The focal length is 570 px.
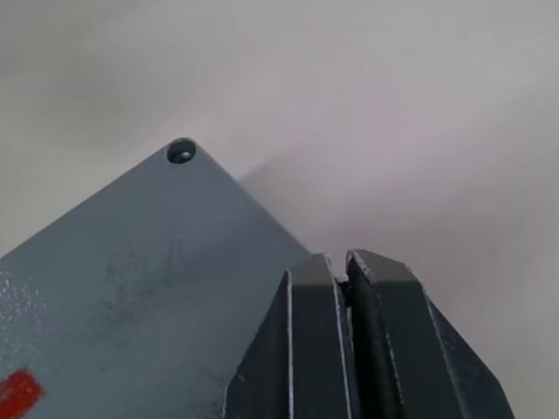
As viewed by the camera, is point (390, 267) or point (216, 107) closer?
point (390, 267)

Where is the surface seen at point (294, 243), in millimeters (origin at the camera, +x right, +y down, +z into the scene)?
(3, 8, 129)

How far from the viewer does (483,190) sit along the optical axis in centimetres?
19.1

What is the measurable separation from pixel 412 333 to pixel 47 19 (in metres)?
0.260

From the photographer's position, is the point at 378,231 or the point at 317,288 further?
the point at 378,231

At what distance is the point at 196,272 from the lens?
0.415 feet

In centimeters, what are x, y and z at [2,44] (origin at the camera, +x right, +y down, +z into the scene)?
(-12.6, -7.5, 26.8)

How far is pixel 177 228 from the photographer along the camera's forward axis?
134 mm

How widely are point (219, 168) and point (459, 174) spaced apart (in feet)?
0.302

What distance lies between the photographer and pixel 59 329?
0.407 ft

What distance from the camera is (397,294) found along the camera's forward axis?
0.247 ft

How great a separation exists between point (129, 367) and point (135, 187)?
4.6 centimetres

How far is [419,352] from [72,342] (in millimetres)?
83

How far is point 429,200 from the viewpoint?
19.1 centimetres

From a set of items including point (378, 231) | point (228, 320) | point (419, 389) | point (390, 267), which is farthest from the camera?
point (378, 231)

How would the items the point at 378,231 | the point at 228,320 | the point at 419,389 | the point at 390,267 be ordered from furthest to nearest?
the point at 378,231 > the point at 228,320 > the point at 390,267 > the point at 419,389

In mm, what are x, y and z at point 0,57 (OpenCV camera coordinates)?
(-124, -68, 263)

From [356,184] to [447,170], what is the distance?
32mm

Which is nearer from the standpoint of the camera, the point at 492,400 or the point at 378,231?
the point at 492,400

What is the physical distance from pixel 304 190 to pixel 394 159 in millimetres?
34

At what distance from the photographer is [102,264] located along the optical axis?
0.131 m

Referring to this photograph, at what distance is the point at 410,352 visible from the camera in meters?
0.066

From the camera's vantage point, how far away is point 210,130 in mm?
221
